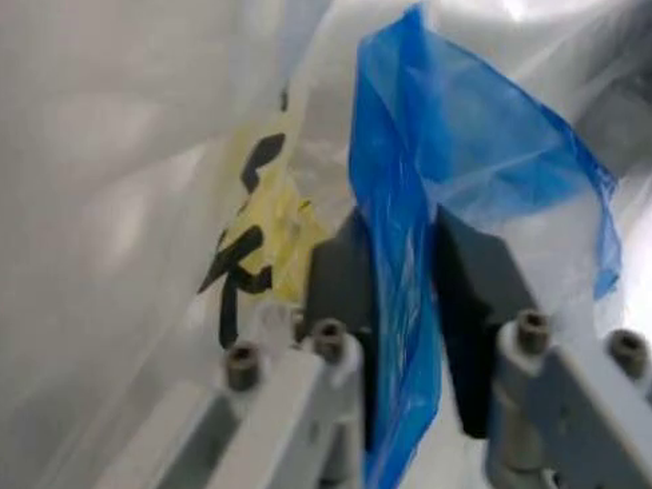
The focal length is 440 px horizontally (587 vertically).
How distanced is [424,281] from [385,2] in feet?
0.43

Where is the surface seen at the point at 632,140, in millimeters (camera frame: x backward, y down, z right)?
(-209, -39, 156)

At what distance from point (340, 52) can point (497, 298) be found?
0.15 metres

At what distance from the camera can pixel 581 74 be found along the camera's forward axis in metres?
0.23

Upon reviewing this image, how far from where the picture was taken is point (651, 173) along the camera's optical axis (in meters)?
0.20

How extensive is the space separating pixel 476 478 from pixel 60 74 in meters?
0.24

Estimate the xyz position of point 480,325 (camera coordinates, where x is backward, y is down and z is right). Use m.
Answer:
(-0.094, 0.013, 0.034)

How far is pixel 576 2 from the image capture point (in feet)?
0.69

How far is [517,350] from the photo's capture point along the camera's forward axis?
86 millimetres

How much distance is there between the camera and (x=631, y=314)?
0.666 ft

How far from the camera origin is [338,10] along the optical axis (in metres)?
0.21

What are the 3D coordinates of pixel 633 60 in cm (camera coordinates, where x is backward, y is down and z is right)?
(-20.9, -7.0, 15.8)

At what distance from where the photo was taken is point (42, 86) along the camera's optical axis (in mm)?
191

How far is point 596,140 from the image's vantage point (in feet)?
0.73

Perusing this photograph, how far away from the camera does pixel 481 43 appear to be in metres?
0.21
